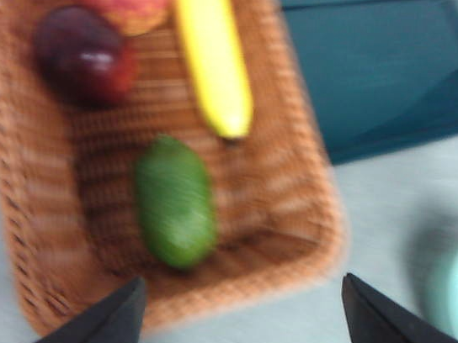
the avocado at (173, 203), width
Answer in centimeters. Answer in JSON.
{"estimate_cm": 4.8}
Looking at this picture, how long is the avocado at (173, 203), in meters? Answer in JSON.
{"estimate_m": 0.088}
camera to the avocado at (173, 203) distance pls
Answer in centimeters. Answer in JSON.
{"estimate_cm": 23.1}
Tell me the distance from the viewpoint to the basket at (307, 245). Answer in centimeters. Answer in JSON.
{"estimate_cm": 25.7}
